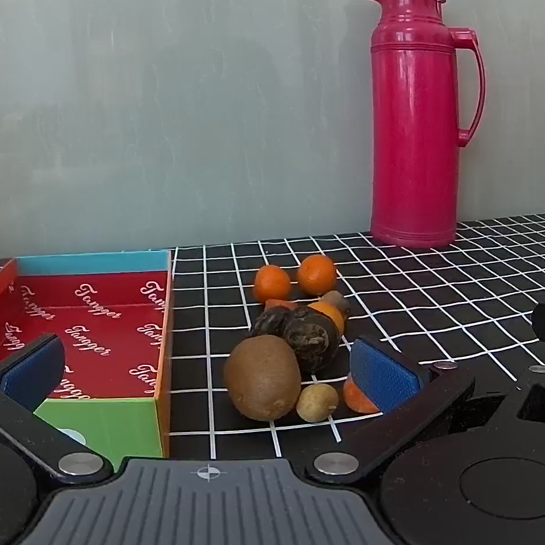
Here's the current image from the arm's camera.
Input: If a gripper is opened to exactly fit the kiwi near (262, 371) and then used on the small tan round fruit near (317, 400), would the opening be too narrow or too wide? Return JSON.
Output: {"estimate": "too wide"}
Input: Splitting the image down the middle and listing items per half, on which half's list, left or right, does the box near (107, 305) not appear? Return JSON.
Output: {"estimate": "right"}
